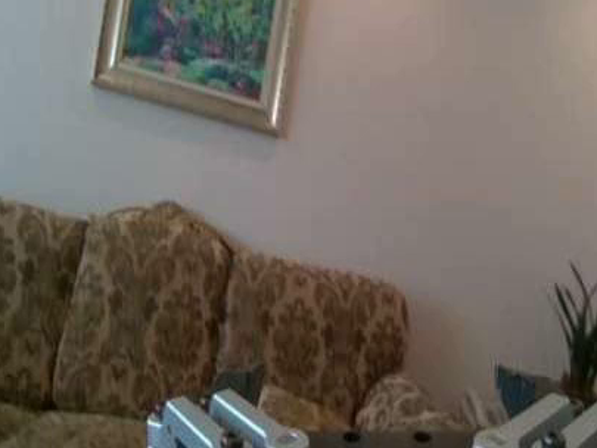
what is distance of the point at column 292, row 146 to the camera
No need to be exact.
2.2 m
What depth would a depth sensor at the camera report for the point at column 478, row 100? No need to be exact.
2.3 m
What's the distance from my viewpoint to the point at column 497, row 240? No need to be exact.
2.3 m
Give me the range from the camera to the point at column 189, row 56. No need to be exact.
2.1 m
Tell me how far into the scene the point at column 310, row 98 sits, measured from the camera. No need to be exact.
2.2 m
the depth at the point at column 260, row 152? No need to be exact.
2.2 m
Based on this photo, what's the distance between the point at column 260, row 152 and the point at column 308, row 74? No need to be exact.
0.4 m
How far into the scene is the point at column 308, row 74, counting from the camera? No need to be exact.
2.2 m
